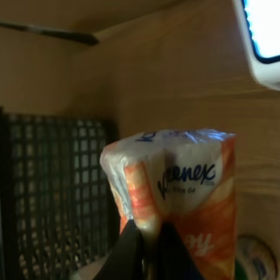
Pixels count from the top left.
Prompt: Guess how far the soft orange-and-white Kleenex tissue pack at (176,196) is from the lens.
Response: 9.2 centimetres

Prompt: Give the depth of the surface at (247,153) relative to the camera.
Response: 35.2 centimetres

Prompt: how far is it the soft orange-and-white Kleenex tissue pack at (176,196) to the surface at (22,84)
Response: 89.3 centimetres

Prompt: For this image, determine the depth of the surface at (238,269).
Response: 29.7 centimetres

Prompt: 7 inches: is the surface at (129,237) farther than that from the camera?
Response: No

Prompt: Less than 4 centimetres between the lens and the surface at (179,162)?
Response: No

